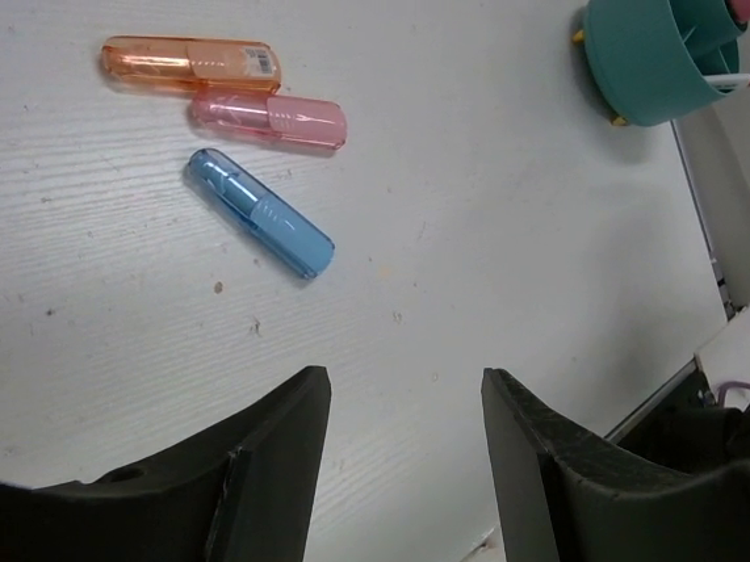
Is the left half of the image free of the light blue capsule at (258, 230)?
No.
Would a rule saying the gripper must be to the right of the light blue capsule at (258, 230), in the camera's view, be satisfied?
Yes.
